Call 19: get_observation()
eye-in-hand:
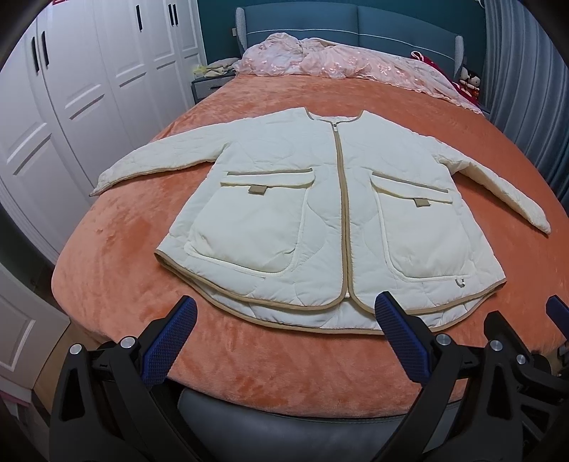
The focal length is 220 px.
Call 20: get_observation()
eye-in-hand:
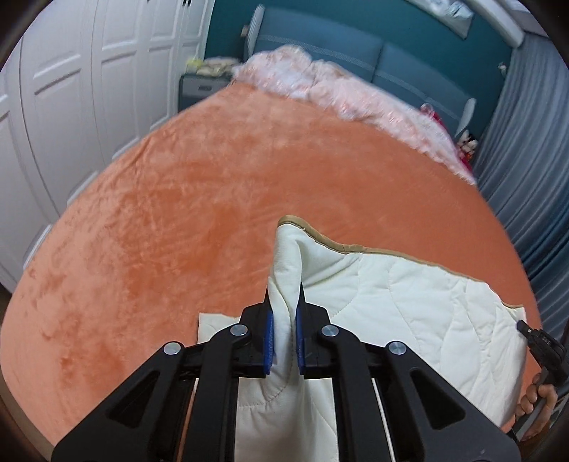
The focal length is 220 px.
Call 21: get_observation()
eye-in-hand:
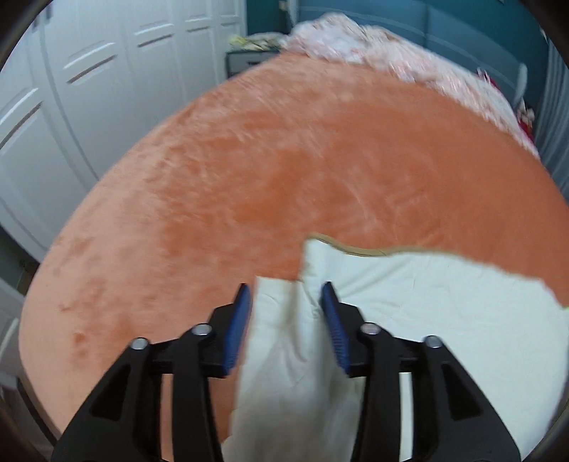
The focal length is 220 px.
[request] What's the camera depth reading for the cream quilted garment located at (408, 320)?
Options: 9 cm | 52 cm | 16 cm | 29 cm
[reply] 16 cm
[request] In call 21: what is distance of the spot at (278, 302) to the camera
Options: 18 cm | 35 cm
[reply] 18 cm
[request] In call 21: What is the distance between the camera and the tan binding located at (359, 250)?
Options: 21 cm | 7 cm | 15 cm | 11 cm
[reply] 21 cm
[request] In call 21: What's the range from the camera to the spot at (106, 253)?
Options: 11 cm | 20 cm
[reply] 20 cm
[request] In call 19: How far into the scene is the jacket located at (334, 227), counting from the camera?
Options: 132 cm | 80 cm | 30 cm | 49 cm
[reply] 30 cm
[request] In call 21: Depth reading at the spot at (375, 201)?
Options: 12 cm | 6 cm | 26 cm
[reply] 26 cm
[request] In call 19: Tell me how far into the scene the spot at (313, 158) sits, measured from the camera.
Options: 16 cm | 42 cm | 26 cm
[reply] 42 cm
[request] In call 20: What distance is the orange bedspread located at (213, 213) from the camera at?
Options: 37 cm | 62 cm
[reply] 37 cm
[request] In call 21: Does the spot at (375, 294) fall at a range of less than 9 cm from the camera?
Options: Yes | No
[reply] No
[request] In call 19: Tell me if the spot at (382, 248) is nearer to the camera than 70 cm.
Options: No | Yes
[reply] Yes
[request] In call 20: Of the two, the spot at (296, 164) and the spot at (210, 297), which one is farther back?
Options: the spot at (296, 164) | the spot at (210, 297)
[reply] the spot at (296, 164)
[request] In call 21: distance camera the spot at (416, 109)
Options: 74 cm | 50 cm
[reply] 50 cm
